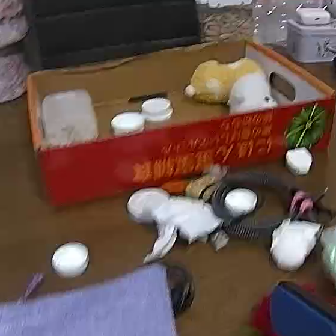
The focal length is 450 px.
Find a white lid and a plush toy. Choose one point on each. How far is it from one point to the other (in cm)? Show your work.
White lid: pixel (70, 258), depth ≈ 37.5 cm
Plush toy: pixel (232, 81), depth ≈ 57.5 cm
Difference across the image ≈ 27.1 cm
Depth difference = 57.5 - 37.5 = 20.0 cm
Straight-line distance = sqrt(difference across the image^2 + depth difference^2) = sqrt(27.1^2 + 20.0^2) = 33.7 cm
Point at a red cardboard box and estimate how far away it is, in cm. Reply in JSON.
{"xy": [181, 149], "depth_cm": 44.2}
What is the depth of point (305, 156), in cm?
46.4
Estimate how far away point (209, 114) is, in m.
0.591
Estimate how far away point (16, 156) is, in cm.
55.4
